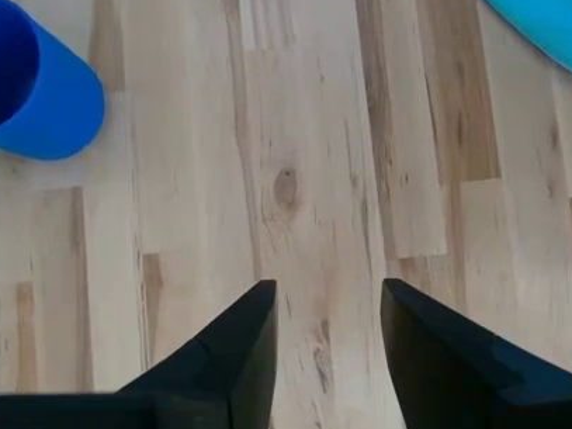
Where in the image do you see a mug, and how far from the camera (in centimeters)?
(3,79), 33.2 centimetres
